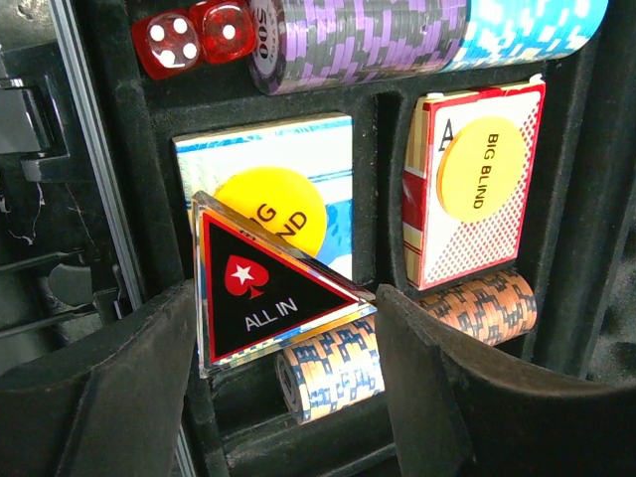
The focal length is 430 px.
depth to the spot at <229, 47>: 139mm
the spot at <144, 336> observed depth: 94mm
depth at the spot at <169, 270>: 141mm
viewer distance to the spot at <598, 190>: 209mm
